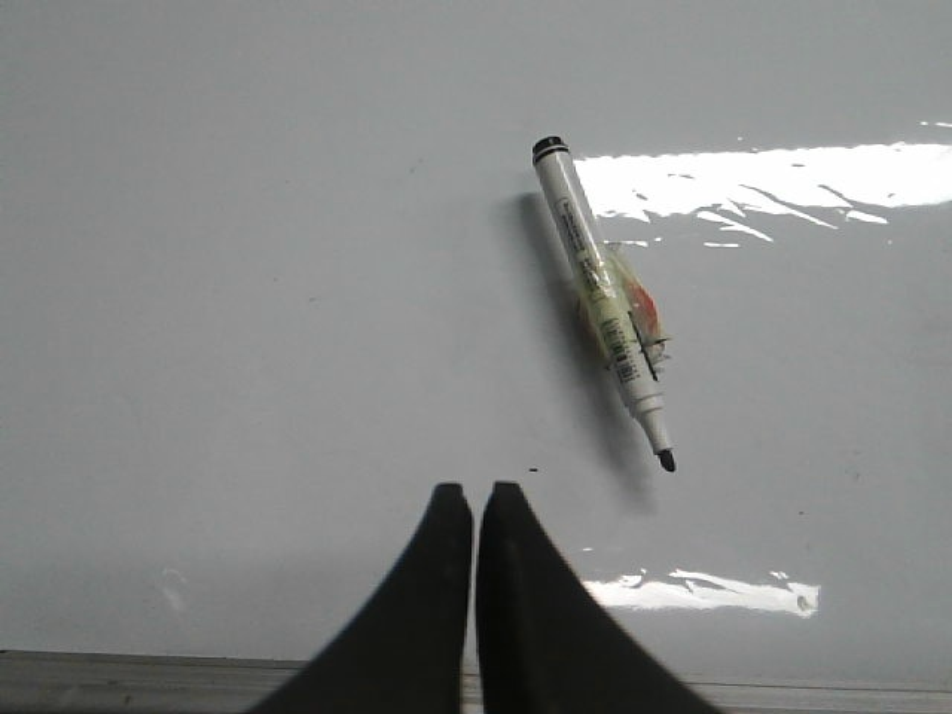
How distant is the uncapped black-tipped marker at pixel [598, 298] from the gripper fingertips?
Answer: 0.165 meters
